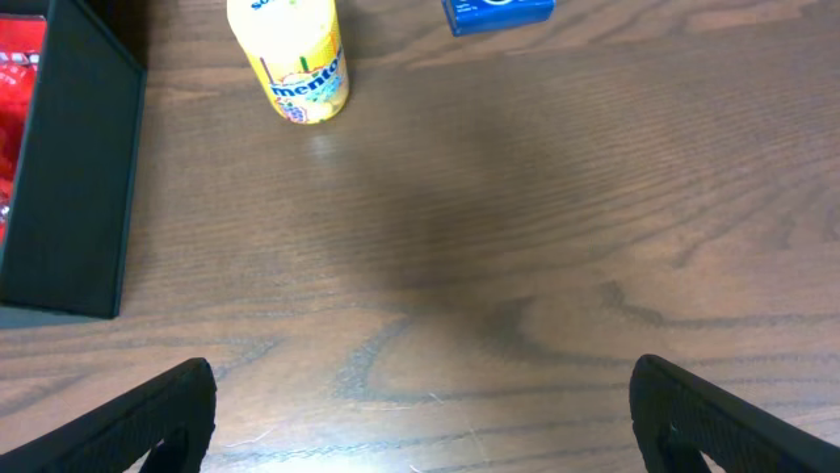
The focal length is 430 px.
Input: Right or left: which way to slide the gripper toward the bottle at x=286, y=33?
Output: Looks like left.
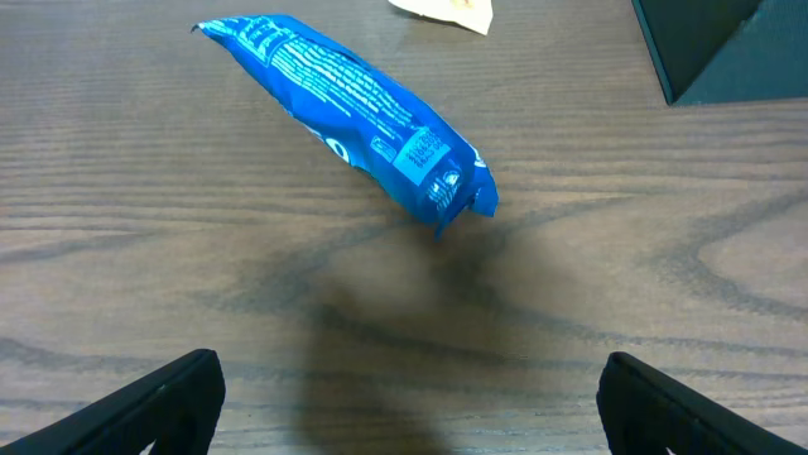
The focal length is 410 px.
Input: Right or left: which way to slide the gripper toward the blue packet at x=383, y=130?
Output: Looks like left.
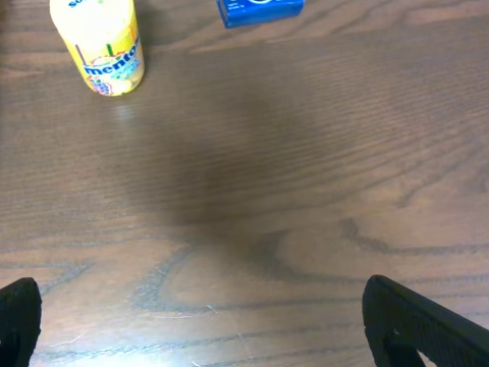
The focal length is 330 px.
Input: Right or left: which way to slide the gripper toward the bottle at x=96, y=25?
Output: Looks like left.
